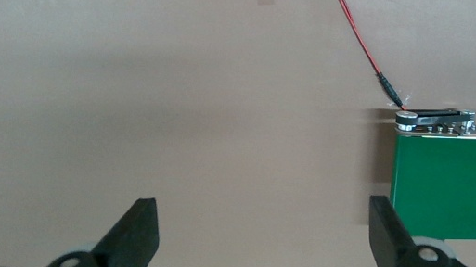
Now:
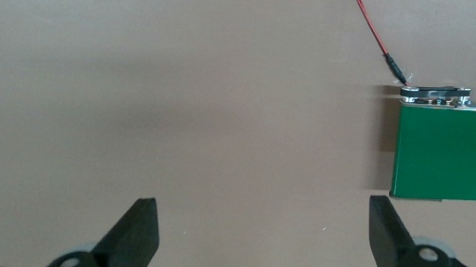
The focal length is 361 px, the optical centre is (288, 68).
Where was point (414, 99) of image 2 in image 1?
[411, 127]
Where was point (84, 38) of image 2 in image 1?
[33, 60]
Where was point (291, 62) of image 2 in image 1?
[272, 84]
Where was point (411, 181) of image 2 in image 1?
[409, 219]
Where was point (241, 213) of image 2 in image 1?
[218, 254]
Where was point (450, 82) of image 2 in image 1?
[451, 103]
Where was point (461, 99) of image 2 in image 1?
[465, 124]
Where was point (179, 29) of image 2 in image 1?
[142, 48]
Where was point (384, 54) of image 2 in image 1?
[377, 73]
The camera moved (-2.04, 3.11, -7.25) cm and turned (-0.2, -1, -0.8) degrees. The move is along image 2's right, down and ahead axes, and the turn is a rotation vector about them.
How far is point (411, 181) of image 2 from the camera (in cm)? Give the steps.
In image 1: (409, 219)
Lens distortion: small
Corrected for the turn = (409, 219) rotated by (0.2, 1, 0.8) degrees = (414, 220)
Parallax in y = 220 − 181 = 39 px
Pixels from centre = 220 − 68 = 152 px
Depth = (focal length × move down − pixels from centre × move ahead) / parallax = (361 × 3.11 − 152 × (-7.25)) / 39 = (1122.71 − (-1102)) / 39 = 2224.71 / 39 = 57.0 cm
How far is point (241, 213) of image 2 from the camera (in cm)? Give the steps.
In image 1: (218, 254)
Lens distortion: small
Corrected for the turn = (218, 254) rotated by (0.2, 1, 0.8) degrees = (222, 251)
Parallax in y = 251 − 213 = 38 px
Pixels from centre = 251 − 68 = 183 px
Depth = (focal length × move down − pixels from centre × move ahead) / parallax = (361 × 3.11 − 183 × (-7.25)) / 38 = (1122.71 − (-1326.75)) / 38 = 2449.46 / 38 = 64.5 cm
